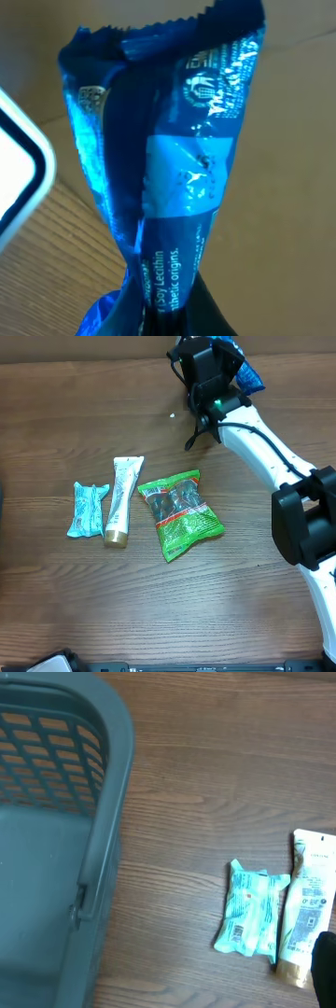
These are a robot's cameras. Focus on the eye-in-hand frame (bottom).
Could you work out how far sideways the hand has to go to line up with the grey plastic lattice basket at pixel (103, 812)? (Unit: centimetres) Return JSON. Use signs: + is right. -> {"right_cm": -2.8}
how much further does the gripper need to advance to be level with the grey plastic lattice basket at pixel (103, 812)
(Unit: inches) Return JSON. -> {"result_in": 4.1}
